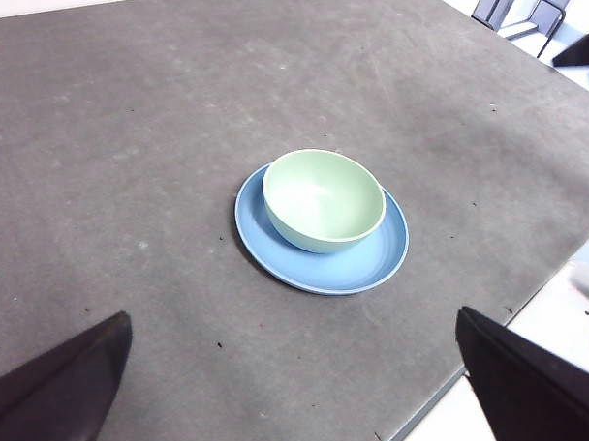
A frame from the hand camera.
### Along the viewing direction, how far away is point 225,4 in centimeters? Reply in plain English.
Along the camera's viewing axis, point 225,4 is 83.5 cm out.

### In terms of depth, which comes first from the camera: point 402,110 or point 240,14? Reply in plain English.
Comparing how far point 402,110 and point 240,14 are from the camera, the nearer is point 402,110.

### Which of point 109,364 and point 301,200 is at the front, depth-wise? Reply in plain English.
In this photo, of point 109,364 and point 301,200, the one closer to the camera is point 109,364.

